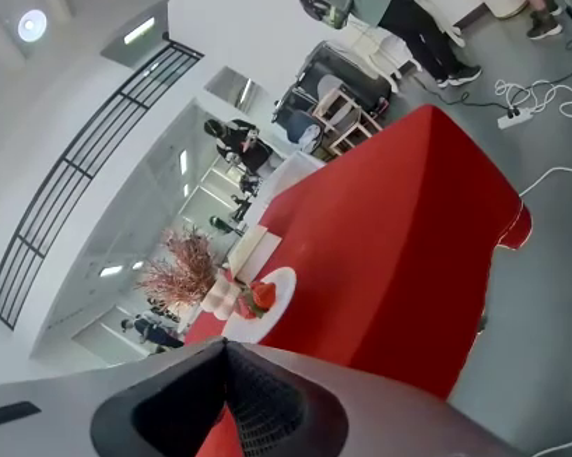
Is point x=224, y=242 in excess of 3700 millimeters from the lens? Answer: No
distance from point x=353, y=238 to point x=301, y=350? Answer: 161 millimeters
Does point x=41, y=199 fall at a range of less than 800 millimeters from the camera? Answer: No
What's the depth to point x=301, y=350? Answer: 231 millimeters
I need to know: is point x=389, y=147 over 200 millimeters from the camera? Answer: Yes
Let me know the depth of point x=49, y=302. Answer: 1675 millimeters
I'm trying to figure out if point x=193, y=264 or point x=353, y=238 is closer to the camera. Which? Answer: Point x=353, y=238
